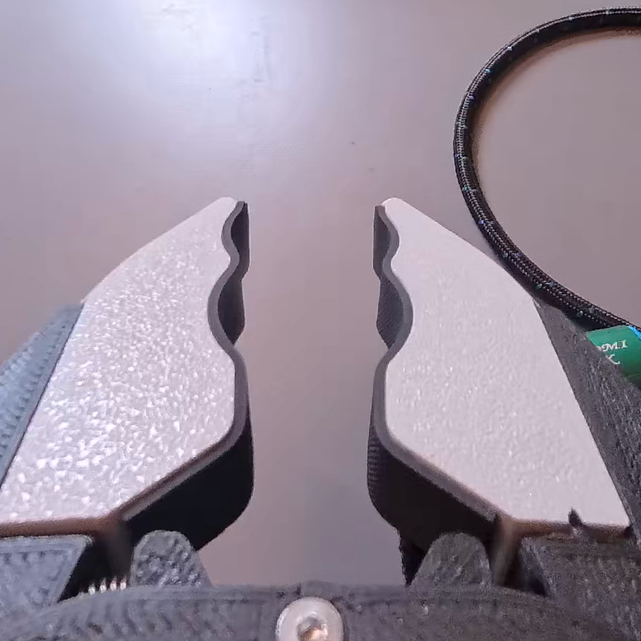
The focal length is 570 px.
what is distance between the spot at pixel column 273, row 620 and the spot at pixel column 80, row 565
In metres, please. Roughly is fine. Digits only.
0.02
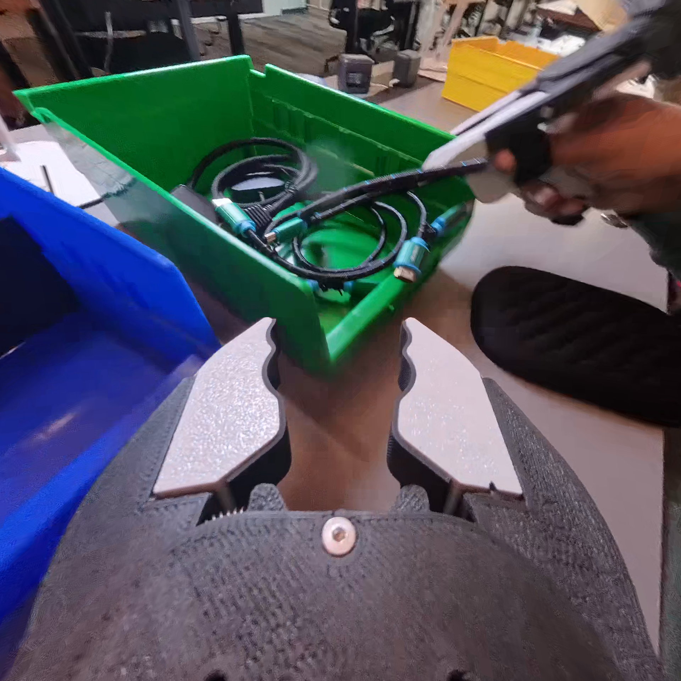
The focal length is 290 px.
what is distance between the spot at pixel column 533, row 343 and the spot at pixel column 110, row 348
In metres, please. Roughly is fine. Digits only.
0.32
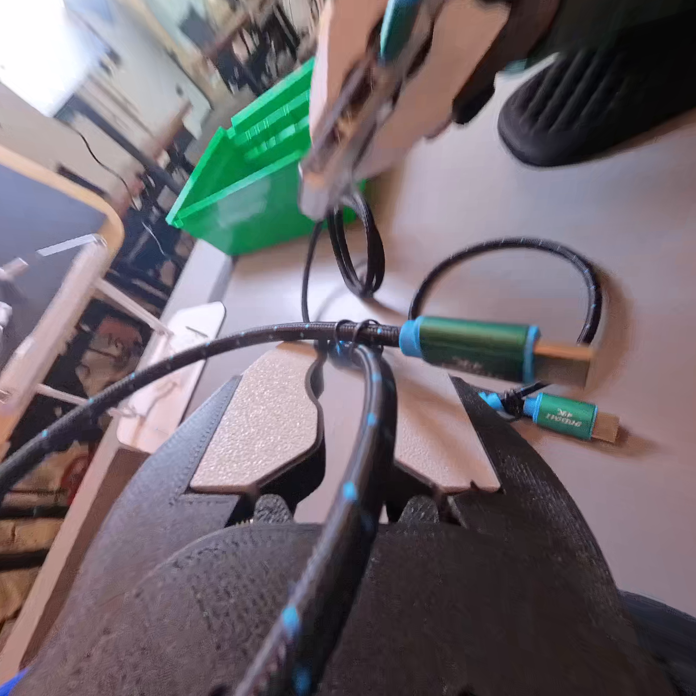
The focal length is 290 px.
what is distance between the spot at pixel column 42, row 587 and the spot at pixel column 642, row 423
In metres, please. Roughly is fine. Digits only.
0.67
